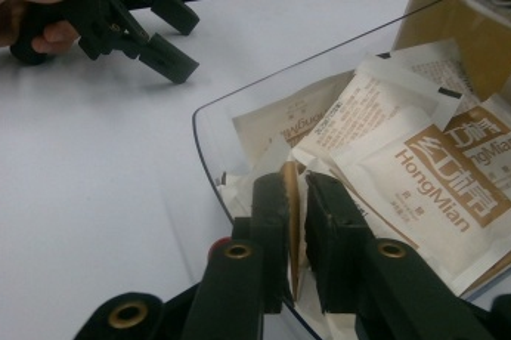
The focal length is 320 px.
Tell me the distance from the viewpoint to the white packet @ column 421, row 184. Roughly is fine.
0.12 metres.
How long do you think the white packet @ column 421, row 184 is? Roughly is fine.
0.07 metres.
